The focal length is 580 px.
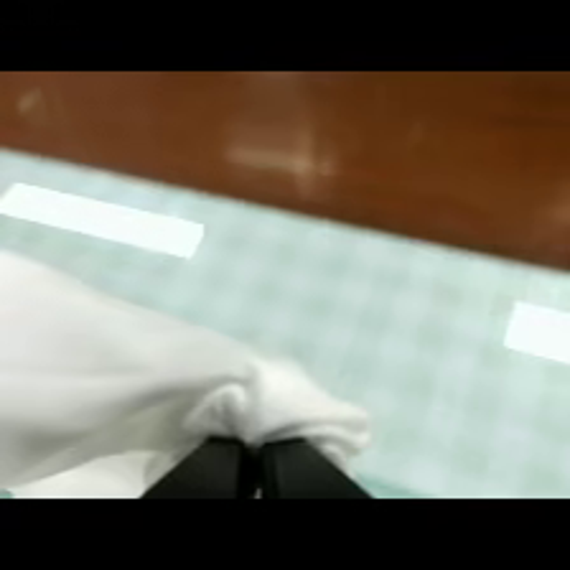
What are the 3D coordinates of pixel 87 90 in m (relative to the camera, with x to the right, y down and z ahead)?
(-0.250, -0.355, 0.916)

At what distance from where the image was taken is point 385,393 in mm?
717

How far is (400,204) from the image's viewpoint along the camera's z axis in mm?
869

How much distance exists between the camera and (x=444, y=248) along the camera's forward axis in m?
0.83

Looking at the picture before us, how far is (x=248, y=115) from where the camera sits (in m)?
0.87

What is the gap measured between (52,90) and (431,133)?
1.934 ft

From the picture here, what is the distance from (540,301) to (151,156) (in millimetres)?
618

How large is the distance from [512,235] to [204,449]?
790 mm

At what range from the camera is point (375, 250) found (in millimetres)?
837

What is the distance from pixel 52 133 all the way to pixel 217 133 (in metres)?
0.29

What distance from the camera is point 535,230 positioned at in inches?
32.34

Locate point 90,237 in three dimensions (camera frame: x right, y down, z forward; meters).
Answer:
(-0.244, -0.122, 0.906)

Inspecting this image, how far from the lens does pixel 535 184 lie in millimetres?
800

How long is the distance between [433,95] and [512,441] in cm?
46.3

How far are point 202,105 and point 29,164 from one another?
13.37 inches

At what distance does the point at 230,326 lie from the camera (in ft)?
2.60

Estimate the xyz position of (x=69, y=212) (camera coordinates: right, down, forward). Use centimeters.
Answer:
(-28.5, -16.8, 93.7)

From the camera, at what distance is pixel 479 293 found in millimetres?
782
